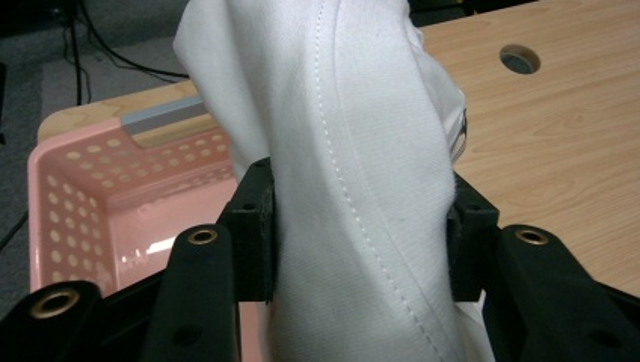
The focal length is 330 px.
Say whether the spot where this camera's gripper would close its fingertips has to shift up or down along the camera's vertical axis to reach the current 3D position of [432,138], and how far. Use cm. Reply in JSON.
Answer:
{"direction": "up", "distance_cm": 1.8}

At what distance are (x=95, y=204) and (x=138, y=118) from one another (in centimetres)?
9.9

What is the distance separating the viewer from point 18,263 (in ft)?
2.866

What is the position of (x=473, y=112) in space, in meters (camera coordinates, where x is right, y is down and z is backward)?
(0.170, -0.077, -0.363)

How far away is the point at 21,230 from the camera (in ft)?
2.989

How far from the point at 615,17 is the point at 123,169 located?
0.619 metres

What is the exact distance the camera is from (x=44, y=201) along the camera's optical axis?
22.7cm

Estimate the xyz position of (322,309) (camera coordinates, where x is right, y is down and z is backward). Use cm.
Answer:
(0.0, 2.9, -7.4)

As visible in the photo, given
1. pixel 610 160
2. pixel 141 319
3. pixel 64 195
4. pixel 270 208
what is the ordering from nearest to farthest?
pixel 141 319
pixel 270 208
pixel 64 195
pixel 610 160

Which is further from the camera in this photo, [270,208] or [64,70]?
[64,70]

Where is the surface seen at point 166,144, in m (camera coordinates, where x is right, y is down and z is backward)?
(-0.132, -0.032, -0.282)

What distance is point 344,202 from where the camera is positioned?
0.240ft

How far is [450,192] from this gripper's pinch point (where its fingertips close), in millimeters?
40

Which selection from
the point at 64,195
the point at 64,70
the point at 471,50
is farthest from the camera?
the point at 64,70

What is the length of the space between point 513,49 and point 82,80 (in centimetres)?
132.6

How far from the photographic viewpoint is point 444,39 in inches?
16.08

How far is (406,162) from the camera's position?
0.256 ft

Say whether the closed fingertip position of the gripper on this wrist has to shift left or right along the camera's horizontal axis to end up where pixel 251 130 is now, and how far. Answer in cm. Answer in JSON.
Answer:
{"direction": "left", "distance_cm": 3.2}

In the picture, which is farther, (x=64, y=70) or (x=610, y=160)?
(x=64, y=70)

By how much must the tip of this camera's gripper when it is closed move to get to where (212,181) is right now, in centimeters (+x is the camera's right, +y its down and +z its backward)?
(-11.4, -0.7, -20.4)

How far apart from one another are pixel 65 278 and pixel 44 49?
140.0 cm

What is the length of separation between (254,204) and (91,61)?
4.761 ft

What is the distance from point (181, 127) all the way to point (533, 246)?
11.37 inches

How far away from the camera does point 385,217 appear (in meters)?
0.074

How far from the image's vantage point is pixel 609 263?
0.971ft

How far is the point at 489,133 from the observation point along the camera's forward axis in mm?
351

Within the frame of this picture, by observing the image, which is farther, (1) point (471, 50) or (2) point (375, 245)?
(1) point (471, 50)
